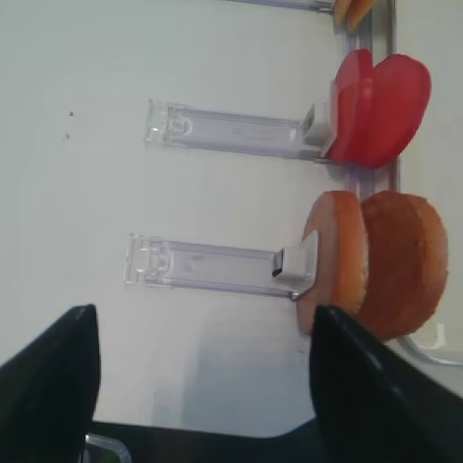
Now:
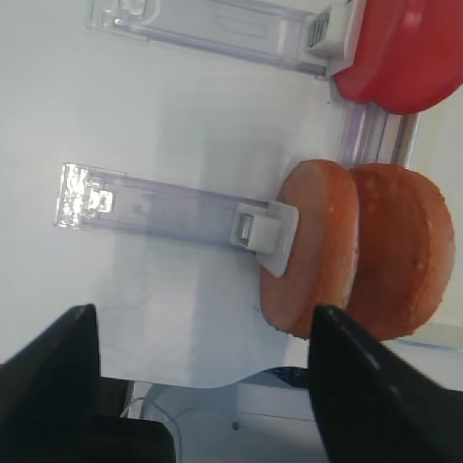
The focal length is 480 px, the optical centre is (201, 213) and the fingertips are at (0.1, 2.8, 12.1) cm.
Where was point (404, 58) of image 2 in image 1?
[369, 119]
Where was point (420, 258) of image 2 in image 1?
[419, 239]
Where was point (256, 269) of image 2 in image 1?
[293, 310]
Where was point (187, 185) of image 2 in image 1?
[227, 245]
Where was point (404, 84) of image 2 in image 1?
[375, 140]
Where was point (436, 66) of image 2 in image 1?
[394, 121]
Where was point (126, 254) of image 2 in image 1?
[182, 306]
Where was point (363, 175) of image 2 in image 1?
[365, 206]
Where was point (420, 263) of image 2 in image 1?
[420, 243]
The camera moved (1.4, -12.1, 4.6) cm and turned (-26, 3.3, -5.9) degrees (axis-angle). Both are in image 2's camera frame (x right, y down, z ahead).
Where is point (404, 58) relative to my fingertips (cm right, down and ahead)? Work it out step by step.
Match in image 1: (369, 119)
Lens distortion: small
Corrected for the turn = (369, 119) rotated by (26, -3.3, 5.9) degrees = (394, -121)
Disparity in y = -121 - 58 = -179 px
Pixels from centre = -121 - 213 = -334 px
Depth = (focal length * move down - pixels from centre * move ahead) / disparity = (480 * (-12.1) - (-334) * 4.6) / (-179) = (-5808 - (-1536.4)) / (-179) = -4271.6 / (-179) = 23.9 cm
Right of the camera: about 10.0 cm
Down from the camera: about -7.6 cm
From the fingertips = (right, down, depth) - fingertips = (10.0, -7.6, 23.9) - (0.1, 2.8, 12.1) = (9.9, -10.4, 11.8) cm
Would closing now pinch that exact spot? no
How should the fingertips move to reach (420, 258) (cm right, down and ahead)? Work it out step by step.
Match in image 1: (419, 239)
Lens distortion: small
Corrected for the turn = (419, 239) rotated by (26, -3.3, 5.9) degrees = (408, 36)
Disparity in y = 36 - 258 = -222 px
Pixels from centre = 36 - 213 = -177 px
Depth = (focal length * move down - pixels from centre * move ahead) / disparity = (480 * (-12.1) - (-177) * 4.6) / (-222) = (-5808 - (-814.2)) / (-222) = -4993.8 / (-222) = 22.5 cm
Right of the camera: about 10.1 cm
Down from the camera: about 2.1 cm
From the fingertips = (right, down, depth) - fingertips = (10.1, 2.1, 22.5) - (0.1, 2.8, 12.1) = (10.0, -0.7, 10.4) cm
Would closing now pinch that exact spot? no
